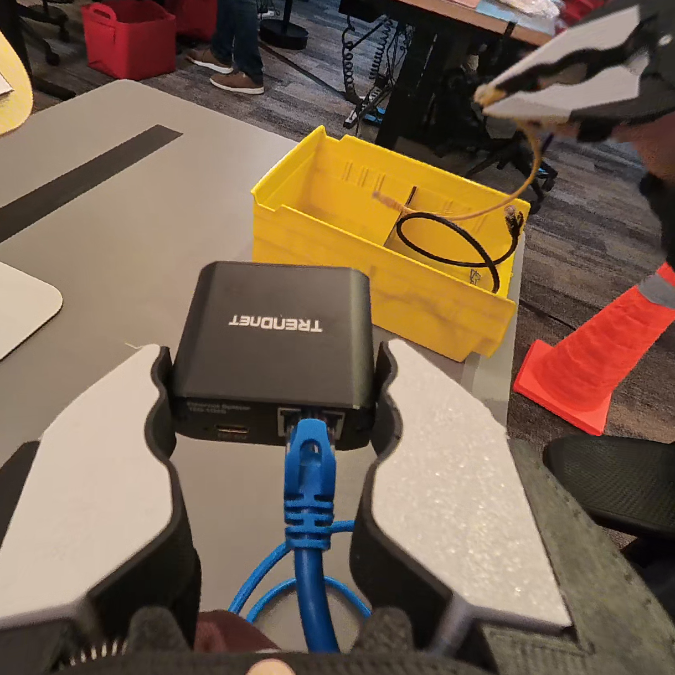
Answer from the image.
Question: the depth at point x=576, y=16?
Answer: 2092 millimetres

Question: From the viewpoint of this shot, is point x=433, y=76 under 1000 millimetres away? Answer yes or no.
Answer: No

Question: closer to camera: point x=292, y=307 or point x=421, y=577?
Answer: Point x=421, y=577

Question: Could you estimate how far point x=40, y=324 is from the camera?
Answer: 390 millimetres

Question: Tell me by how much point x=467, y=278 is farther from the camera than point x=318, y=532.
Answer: 551 millimetres

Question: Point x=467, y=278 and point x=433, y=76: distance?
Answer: 2542 millimetres

